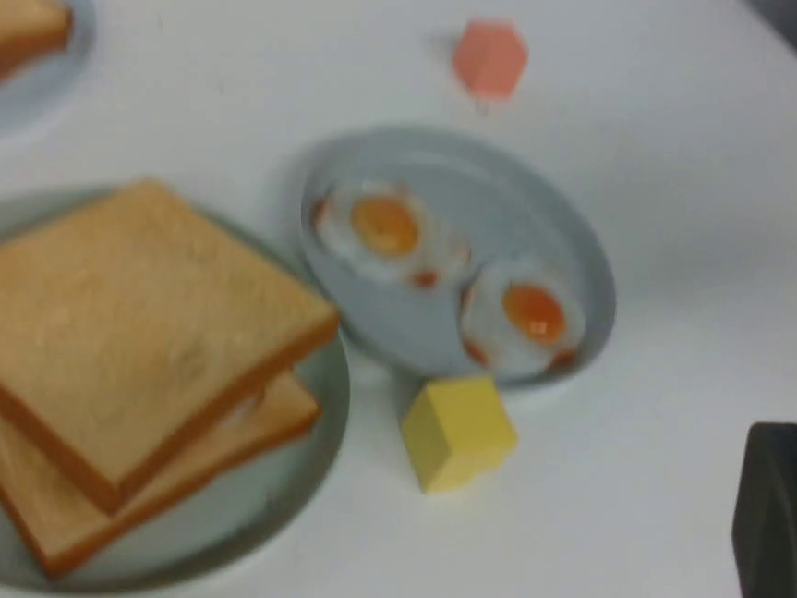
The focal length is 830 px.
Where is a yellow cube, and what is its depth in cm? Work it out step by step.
Position in the image: (456, 425)
Endpoints: (407, 451), (504, 408)
Span in pixels = sqrt((504 - 407)**2 + (451 - 408)**2) = 106 px
True span ~ 4.7 cm
Depth = focal length * true span / span in pixels = 830 * 4.7 / 106 = 36.8 cm
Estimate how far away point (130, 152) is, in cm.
43.2
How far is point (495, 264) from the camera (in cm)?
48.4
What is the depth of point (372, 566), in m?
0.336
